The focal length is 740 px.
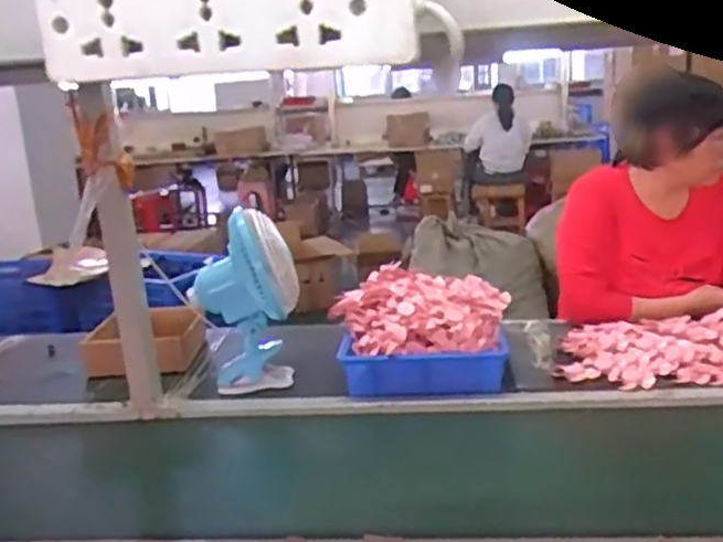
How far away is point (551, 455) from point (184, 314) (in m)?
0.735

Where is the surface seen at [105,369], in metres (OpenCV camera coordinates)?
(-0.501, 0.192, 1.456)

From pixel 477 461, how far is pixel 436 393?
130mm

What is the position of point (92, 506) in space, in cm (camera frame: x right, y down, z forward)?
(-44.6, 38.9, 124.0)

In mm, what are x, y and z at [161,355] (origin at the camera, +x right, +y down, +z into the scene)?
(-363, 154, 1349)

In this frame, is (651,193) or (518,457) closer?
(518,457)

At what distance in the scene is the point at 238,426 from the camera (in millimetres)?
1276

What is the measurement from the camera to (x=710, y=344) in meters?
1.303

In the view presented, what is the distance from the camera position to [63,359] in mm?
1604

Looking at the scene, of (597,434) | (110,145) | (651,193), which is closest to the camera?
(597,434)

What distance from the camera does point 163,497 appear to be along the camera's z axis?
1.244m

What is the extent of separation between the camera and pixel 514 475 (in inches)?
47.16

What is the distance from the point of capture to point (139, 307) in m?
1.321

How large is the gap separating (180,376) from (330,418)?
33.1 cm

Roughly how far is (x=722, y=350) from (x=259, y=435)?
81.9 cm

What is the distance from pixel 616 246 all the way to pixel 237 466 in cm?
91.6

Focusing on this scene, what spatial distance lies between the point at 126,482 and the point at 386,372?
471 millimetres

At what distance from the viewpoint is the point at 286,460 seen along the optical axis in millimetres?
1261

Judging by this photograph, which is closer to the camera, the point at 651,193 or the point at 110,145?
the point at 110,145

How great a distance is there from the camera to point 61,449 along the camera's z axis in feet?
4.191

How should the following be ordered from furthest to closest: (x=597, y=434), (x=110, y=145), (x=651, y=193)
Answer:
(x=651, y=193)
(x=110, y=145)
(x=597, y=434)

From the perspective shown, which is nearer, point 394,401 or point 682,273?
point 394,401

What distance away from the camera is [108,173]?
121.7 cm
